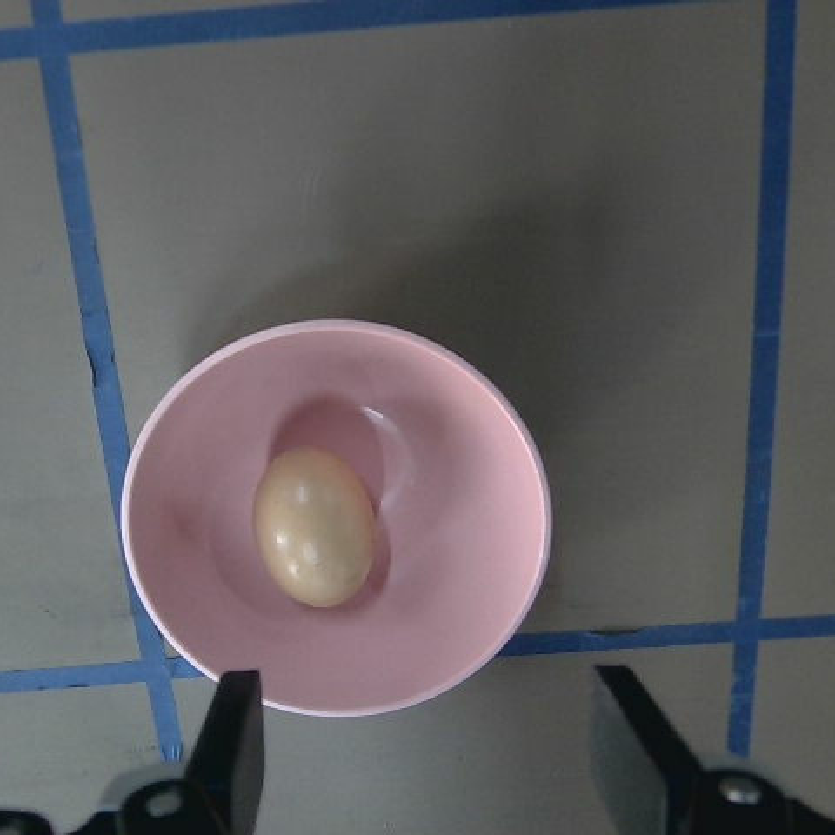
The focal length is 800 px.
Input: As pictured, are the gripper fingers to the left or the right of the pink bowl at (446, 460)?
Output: Left.
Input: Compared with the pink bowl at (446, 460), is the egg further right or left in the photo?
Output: Left.
